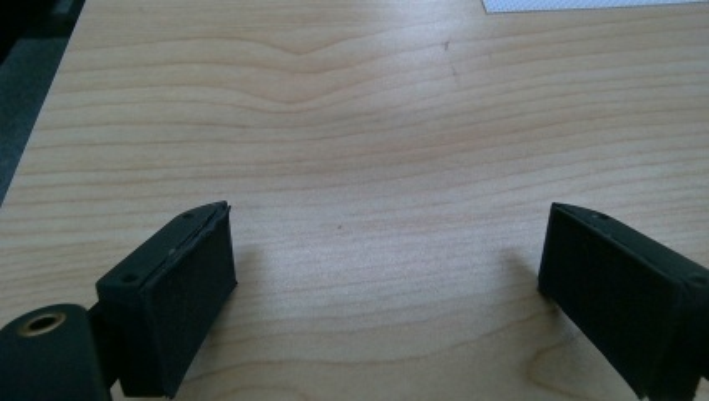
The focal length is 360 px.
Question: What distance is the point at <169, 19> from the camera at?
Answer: 6 in from the camera.

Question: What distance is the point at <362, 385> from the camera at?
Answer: 4 in from the camera.

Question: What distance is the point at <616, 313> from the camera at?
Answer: 3 in from the camera.

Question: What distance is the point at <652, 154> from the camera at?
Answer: 5 in from the camera.

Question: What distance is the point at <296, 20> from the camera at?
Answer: 6 in from the camera.

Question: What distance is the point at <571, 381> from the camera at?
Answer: 4 in from the camera.

